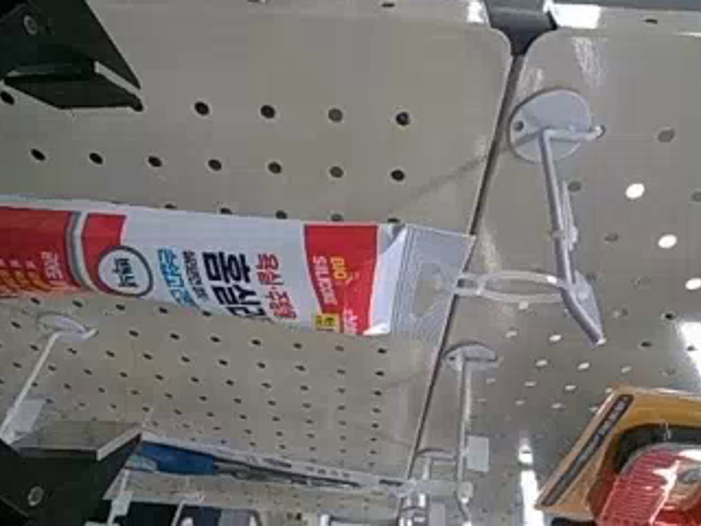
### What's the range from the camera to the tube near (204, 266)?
13.1 cm

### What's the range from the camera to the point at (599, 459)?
24.9 cm

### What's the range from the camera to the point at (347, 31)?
17.8 cm

